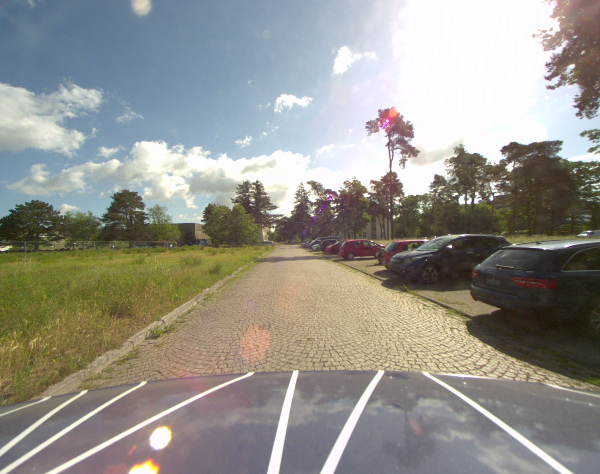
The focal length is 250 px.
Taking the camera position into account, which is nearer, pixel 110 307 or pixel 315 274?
pixel 110 307

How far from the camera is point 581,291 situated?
12.0 feet

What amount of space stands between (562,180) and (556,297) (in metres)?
63.1

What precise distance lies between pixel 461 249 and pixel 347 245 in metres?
9.19

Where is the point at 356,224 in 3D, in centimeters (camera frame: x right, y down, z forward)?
(1593, -346, 7166)

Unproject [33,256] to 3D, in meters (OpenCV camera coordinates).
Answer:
(-27.26, 2.00, 25.48)

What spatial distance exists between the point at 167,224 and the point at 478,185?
84.3 meters

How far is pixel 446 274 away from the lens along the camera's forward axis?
326 inches

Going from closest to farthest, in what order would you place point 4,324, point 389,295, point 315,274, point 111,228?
point 4,324, point 389,295, point 315,274, point 111,228

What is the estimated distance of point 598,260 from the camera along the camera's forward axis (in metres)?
3.84

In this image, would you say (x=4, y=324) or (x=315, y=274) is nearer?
(x=4, y=324)

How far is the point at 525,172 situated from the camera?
47639mm

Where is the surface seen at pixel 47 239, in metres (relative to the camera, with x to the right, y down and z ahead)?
(-79.30, 0.80, 78.45)

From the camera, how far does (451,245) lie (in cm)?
854

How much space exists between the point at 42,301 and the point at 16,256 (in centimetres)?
2826

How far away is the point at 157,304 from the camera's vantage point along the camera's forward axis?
237 inches

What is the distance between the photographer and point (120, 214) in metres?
72.3

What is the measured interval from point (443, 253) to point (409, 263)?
110 centimetres

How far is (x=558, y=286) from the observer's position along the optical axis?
146 inches

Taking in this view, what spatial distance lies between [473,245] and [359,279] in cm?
412

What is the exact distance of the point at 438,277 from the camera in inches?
325

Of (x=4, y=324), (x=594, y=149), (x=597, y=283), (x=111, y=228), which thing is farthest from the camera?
(x=111, y=228)

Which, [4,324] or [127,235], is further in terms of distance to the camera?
[127,235]
